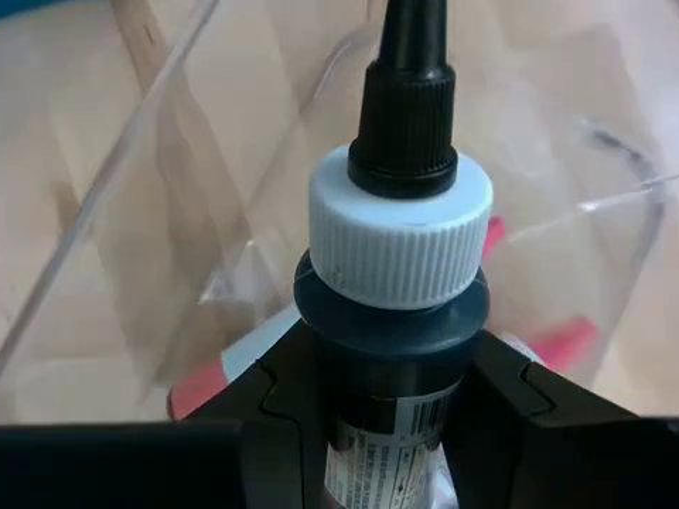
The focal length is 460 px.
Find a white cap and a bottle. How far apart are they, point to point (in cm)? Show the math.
White cap: at (395, 248), depth ≈ 6.0 cm
Bottle: at (389, 284), depth ≈ 6.3 cm
Difference across the image ≈ 0.5 cm
Depth difference = 6.3 − 6.0 = 0.3 cm
Total distance = √(difference across the image² + depth difference²) = √(0.5² + 0.3²) = 0.6 cm
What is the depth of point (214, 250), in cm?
17.1
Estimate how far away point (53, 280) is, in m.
0.167
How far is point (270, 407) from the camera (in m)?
0.061
